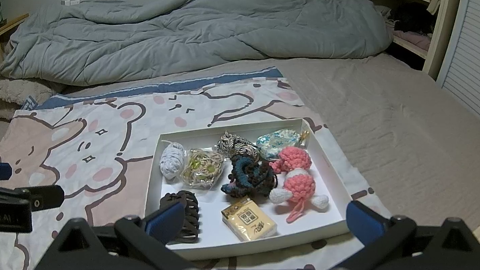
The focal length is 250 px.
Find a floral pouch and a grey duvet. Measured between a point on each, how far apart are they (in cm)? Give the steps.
Floral pouch: at (279, 140), depth ≈ 50.9 cm
Grey duvet: at (195, 35), depth ≈ 87.8 cm
Gap in the image plane ≈ 50.5 cm
Depth gap = 87.8 - 50.9 = 36.9 cm
Total distance = sqrt(gap in the image plane^2 + depth gap^2) = sqrt(50.5^2 + 36.9^2) = 62.5 cm
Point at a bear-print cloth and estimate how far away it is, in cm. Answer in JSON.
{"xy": [94, 150], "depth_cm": 49.3}
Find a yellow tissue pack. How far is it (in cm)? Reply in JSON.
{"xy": [250, 224], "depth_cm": 35.8}
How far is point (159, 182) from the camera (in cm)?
43.4
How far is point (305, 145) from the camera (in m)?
0.54
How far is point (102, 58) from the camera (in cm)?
74.8
